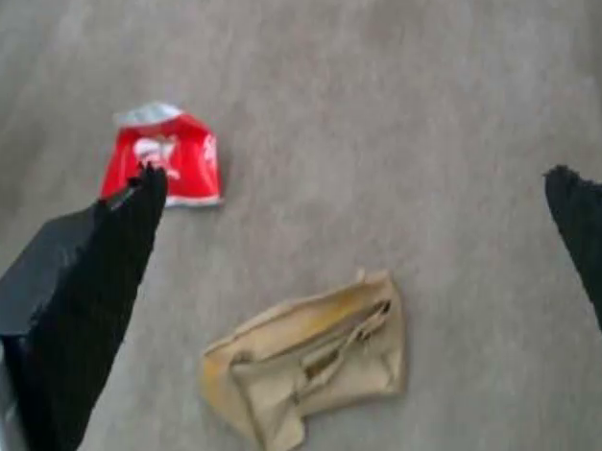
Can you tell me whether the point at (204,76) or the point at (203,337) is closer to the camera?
point at (203,337)
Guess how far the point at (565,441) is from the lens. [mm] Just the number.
339
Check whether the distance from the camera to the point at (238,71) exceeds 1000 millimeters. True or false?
false
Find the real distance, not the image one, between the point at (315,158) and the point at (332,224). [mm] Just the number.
69
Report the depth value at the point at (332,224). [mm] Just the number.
470
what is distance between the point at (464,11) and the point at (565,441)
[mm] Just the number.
365
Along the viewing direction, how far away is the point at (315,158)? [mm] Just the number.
510
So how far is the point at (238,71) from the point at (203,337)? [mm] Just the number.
273
